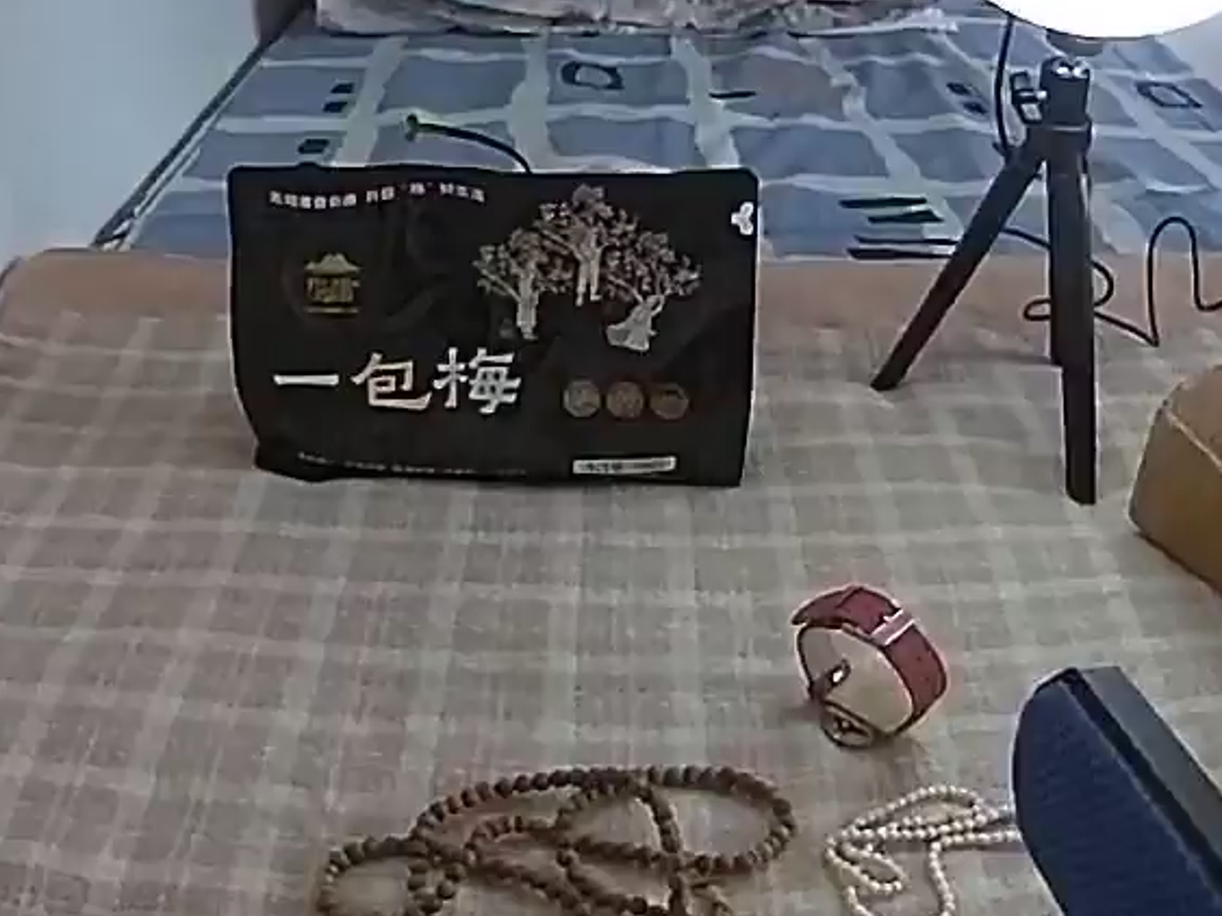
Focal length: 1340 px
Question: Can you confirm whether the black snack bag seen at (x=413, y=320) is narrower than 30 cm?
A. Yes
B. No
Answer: A

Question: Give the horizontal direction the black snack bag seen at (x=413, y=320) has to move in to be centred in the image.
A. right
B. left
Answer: A

